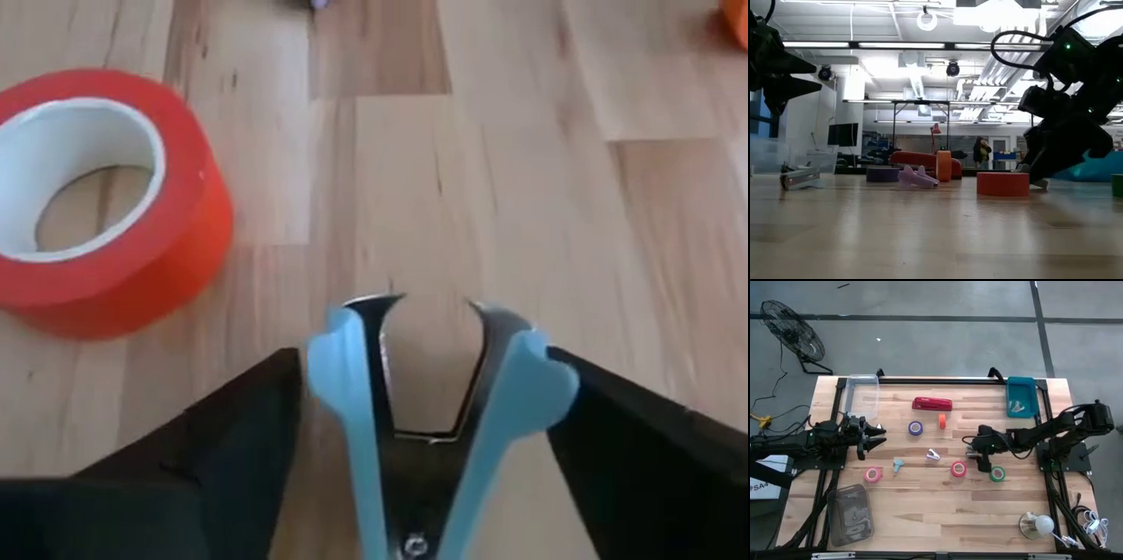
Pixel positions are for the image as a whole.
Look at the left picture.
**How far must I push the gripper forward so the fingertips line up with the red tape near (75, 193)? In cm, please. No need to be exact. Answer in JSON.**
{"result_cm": 4}

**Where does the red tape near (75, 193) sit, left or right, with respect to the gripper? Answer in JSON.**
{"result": "left"}

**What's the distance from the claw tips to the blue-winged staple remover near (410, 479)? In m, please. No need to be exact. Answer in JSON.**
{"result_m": 0.02}

